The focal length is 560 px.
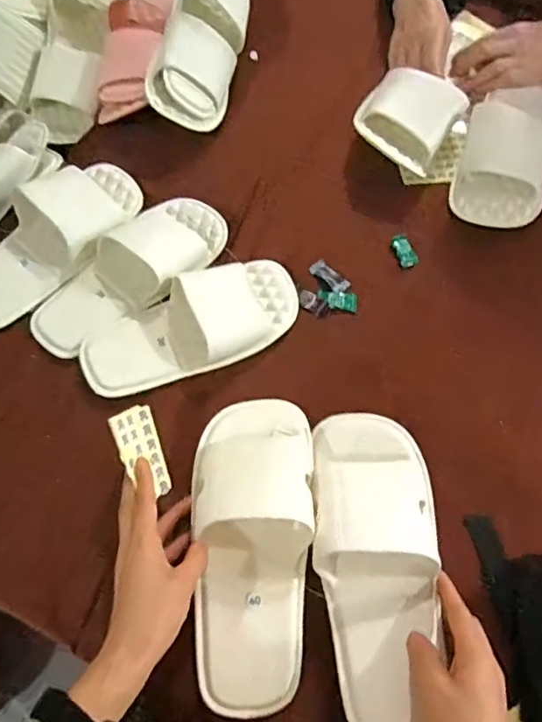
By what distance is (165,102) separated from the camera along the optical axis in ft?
2.181

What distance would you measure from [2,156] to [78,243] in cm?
17.3

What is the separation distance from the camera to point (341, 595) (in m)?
0.495

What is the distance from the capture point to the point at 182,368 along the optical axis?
22.87 inches

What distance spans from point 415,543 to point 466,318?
259 mm

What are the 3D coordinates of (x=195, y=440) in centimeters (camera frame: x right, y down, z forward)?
(-7.6, 8.1, 56.9)

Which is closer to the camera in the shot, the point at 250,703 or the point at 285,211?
the point at 250,703

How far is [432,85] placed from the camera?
649 millimetres

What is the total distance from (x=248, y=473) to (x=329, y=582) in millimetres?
123

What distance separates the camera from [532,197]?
65.2 cm

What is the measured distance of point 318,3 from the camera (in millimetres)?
798

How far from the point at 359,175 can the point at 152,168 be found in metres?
0.263

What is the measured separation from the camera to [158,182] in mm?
713

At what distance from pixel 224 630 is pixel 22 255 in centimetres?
44.4

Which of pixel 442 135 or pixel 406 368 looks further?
pixel 442 135

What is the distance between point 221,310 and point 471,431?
0.289m

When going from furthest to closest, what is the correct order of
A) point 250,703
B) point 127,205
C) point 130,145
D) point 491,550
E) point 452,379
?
point 130,145, point 127,205, point 452,379, point 491,550, point 250,703

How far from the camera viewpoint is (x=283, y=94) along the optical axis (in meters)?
0.748

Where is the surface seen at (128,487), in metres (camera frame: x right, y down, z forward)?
(-0.124, 0.111, 0.488)

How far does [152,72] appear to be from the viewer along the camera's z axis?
65.5cm

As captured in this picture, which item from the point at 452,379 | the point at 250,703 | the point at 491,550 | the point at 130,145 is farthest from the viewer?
the point at 130,145

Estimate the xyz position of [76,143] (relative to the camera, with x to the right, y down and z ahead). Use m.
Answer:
(-0.247, -0.278, 0.721)

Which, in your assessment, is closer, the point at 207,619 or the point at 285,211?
the point at 207,619
